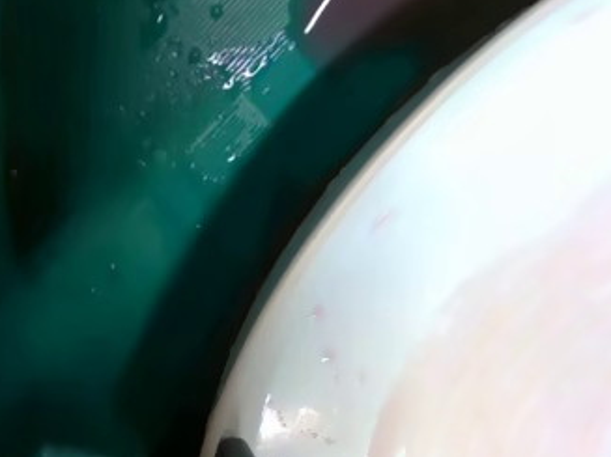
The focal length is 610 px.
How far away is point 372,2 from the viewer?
83mm

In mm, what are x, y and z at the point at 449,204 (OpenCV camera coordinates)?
(21, -4, 96)

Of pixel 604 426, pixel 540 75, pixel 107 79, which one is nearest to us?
pixel 107 79

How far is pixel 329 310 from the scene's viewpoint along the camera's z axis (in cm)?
9.4

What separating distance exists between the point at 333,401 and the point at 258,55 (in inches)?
2.20

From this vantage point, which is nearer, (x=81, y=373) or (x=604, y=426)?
(x=81, y=373)

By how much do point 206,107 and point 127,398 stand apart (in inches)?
1.81

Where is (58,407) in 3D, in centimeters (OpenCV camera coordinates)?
(-3.8, 2.7, 8.7)

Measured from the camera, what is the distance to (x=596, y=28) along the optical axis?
95mm

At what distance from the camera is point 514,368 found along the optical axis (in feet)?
0.370

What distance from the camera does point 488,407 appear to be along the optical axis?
0.114 m

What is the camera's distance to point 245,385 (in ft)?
0.303

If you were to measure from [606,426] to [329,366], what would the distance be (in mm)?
62

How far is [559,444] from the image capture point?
0.123 meters

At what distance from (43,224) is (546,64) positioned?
74 mm

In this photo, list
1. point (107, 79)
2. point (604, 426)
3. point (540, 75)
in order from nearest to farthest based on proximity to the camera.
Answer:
point (107, 79) → point (540, 75) → point (604, 426)

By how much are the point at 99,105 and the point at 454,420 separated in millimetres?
81

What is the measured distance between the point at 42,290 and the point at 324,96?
47 millimetres

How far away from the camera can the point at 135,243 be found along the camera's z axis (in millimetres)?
82

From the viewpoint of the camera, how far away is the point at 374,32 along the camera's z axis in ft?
0.275

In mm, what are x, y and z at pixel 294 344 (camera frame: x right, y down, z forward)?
(-2, 18, 93)

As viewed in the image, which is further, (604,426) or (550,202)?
(604,426)

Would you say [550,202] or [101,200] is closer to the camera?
[101,200]
